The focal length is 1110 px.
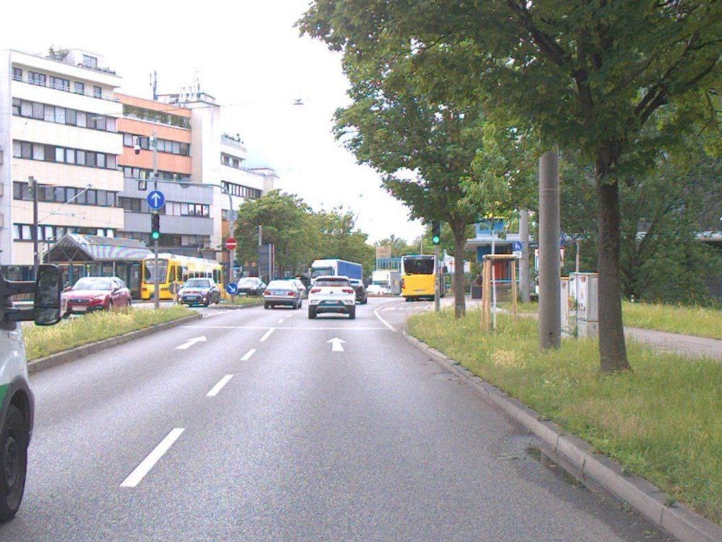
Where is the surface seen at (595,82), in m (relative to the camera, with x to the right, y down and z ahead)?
(2.60, -1.99, 12.29)

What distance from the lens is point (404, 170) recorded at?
30.4m

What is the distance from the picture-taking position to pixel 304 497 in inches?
299

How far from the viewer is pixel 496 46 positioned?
14814 millimetres

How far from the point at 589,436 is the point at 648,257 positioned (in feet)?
137

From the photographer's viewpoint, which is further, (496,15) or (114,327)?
(114,327)

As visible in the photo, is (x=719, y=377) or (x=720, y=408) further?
(x=719, y=377)

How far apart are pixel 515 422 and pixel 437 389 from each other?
11.3 feet

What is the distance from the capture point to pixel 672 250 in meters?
50.4

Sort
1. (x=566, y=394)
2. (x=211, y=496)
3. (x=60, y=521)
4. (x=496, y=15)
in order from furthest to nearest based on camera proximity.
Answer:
1. (x=496, y=15)
2. (x=566, y=394)
3. (x=211, y=496)
4. (x=60, y=521)

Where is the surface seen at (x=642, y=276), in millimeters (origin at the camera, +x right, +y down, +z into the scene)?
(12966, 229, 51245)

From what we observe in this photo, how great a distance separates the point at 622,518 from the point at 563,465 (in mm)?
2564

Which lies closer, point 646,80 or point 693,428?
point 693,428

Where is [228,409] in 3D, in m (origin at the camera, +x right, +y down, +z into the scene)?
(-1.51, 1.51, 12.62)

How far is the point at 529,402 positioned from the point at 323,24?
5855 millimetres

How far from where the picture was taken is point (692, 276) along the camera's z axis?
56239mm

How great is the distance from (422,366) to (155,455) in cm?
986

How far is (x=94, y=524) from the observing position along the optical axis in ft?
22.0

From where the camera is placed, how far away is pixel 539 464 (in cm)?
902

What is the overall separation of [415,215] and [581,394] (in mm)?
20247

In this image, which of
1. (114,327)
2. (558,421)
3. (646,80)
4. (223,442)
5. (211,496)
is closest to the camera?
(211,496)

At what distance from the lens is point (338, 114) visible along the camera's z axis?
30346 millimetres

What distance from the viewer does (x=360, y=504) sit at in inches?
293
